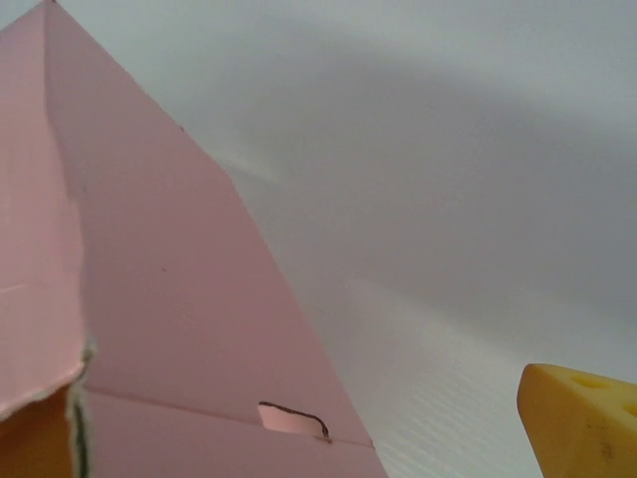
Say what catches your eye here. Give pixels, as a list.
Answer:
- pink panel [170, 300]

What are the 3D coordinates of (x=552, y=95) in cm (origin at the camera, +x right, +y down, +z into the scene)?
(15.8, -9.7, 26.1)

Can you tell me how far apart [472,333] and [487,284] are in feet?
0.103

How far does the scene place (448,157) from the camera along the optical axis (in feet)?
0.883

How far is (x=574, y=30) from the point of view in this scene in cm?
27.0

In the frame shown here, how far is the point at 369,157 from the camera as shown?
0.937 feet

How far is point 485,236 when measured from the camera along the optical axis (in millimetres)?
248

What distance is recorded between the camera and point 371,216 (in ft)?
0.893

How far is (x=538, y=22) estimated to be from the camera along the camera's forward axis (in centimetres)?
27.9

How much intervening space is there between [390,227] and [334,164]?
0.215 feet

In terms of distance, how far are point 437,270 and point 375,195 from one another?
68mm

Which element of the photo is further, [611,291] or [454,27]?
[454,27]

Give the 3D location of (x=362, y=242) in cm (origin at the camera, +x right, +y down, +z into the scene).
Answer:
(2.9, 0.3, 26.9)

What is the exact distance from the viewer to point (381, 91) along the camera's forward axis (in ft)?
0.981

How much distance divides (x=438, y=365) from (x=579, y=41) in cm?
24.2

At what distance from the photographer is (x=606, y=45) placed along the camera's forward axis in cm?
26.1

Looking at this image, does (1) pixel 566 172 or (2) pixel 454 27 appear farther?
(2) pixel 454 27

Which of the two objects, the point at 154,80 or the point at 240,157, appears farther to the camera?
the point at 154,80
